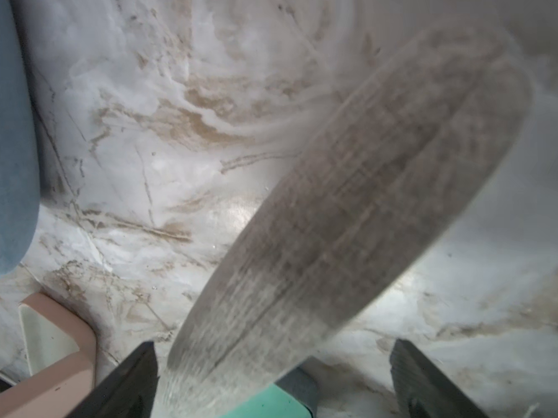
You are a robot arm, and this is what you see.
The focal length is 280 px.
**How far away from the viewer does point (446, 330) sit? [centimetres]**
From where the picture was taken, point (446, 330) is about 12.8 cm away.

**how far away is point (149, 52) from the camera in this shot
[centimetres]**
The z-distance from the camera to point (149, 52) is 11.4 cm.

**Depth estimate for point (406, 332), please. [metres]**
Measured from the camera, point (406, 332) is 0.136 m away.

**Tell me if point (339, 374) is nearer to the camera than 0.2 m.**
yes

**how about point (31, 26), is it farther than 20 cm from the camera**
no

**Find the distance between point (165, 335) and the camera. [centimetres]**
From the lens, point (165, 335) is about 20.4 cm away.

